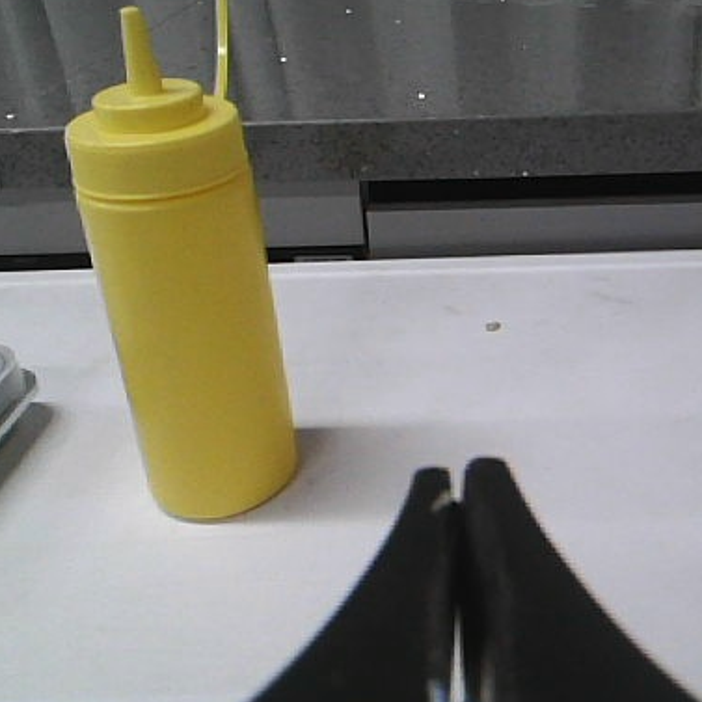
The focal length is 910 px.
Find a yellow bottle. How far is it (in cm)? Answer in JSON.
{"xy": [157, 153], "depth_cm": 29.9}
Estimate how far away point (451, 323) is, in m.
0.503
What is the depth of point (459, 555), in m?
0.090
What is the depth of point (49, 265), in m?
0.603
